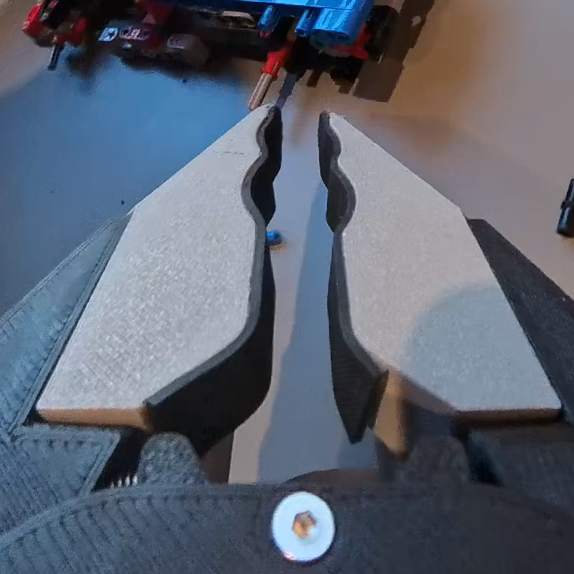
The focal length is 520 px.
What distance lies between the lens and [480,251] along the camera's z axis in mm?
88

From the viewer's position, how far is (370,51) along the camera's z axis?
174 mm

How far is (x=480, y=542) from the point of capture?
55 millimetres

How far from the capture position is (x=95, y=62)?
0.281 metres

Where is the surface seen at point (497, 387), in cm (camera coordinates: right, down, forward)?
(2.7, 1.2, 7.1)

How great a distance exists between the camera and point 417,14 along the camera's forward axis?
0.183 metres

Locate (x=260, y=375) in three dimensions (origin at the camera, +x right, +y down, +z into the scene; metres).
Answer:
(-0.004, 0.012, 0.084)

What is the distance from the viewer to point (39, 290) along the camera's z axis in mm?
84

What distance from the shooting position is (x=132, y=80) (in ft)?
0.851

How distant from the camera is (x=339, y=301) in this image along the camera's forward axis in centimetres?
8.1

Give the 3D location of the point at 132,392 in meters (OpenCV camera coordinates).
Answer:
(-0.019, 0.012, 0.071)

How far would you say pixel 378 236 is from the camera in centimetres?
9.2
